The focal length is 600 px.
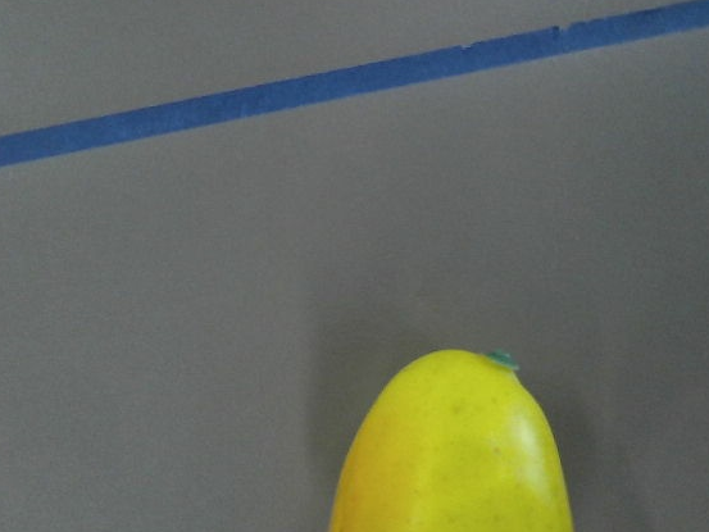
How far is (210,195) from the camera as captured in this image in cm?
18.9

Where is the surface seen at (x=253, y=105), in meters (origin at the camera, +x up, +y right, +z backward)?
(0.052, -0.033, -0.191)

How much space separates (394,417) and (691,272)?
11.0cm

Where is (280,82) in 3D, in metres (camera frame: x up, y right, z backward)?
(0.059, -0.024, -0.192)

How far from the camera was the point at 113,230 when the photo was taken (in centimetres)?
18.8

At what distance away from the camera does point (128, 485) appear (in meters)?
0.18

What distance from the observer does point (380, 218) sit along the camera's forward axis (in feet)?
0.62

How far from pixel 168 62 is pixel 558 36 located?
0.13 meters

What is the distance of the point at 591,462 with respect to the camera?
0.603ft

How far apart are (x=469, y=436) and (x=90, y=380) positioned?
117 mm

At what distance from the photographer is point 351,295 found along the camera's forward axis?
0.615 ft

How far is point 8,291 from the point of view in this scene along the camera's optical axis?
18.7 cm

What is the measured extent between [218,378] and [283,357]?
0.02 metres

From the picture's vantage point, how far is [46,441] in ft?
0.60

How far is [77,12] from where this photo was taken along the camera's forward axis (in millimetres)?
193

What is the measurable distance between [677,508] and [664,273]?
7.2 centimetres

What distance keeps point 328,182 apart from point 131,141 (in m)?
0.06

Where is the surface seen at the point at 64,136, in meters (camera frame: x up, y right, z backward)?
(0.041, -0.093, -0.190)
